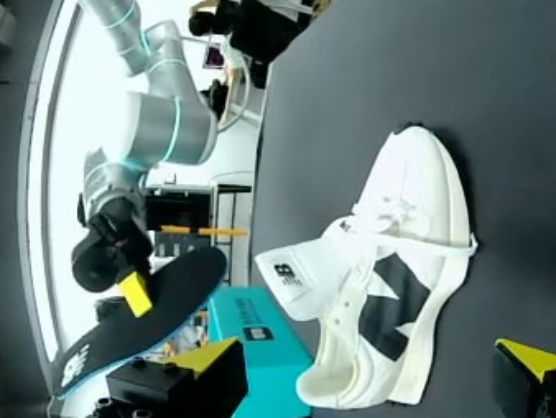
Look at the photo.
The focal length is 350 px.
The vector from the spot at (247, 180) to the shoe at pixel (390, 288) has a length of 314.2 centimetres.
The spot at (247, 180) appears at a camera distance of 337.2 centimetres.
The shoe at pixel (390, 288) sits 27.3 centimetres from the camera.
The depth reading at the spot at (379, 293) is 27.5 centimetres.
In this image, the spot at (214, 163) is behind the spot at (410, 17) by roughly 290.1 centimetres.
